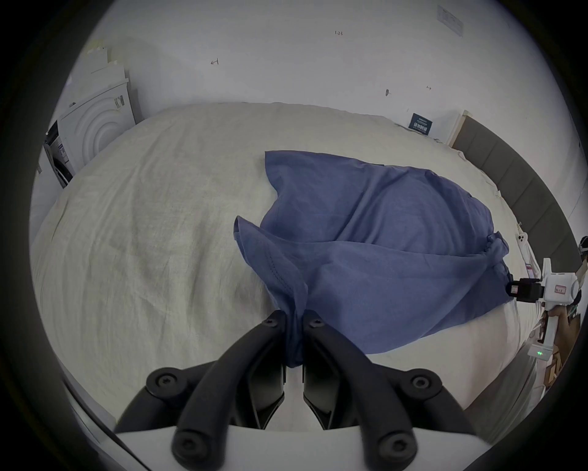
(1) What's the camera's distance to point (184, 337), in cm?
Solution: Roughly 13.0 centimetres.
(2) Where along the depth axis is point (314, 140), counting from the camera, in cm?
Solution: Roughly 39.1 centimetres.
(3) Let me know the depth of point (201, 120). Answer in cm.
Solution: Roughly 47.7 centimetres.
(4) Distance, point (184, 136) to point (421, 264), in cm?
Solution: Roughly 61.5 centimetres.
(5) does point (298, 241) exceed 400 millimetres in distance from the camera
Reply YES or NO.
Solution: NO.
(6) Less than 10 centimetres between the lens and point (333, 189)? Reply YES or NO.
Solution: NO.
